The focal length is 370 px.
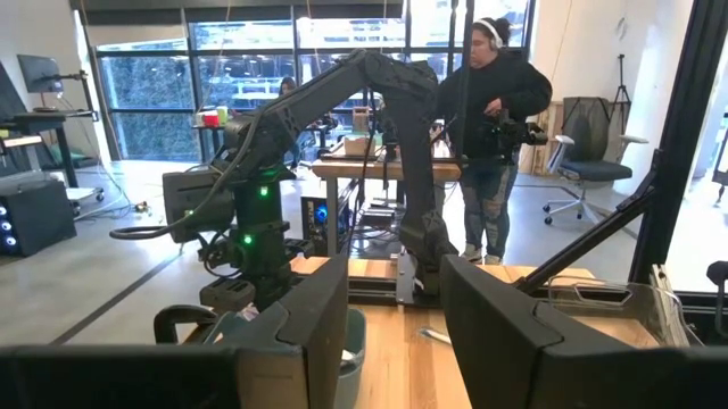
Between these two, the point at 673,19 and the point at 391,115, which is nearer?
the point at 391,115

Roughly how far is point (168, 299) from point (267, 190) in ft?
7.296

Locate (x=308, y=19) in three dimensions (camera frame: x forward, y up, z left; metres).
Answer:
(4.142, 2.128, 0.650)

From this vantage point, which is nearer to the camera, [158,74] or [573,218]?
[573,218]

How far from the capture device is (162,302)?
2240mm

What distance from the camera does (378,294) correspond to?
0.698 metres

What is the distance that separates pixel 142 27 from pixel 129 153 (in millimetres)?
1611

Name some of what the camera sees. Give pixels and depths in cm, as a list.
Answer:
- person [494,125]: 191.3 cm

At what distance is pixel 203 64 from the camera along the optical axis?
175.17 inches

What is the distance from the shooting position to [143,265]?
8.899ft

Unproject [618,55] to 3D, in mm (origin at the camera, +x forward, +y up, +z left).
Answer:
(3512, 1475, -2428)

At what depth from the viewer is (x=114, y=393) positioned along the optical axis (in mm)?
35

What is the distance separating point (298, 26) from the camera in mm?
4186

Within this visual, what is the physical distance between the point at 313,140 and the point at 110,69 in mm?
2900

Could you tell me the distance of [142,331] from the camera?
1981 millimetres

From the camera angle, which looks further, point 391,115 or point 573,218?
point 573,218

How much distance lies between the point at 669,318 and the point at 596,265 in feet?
7.498

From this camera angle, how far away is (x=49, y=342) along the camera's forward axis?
1896 mm
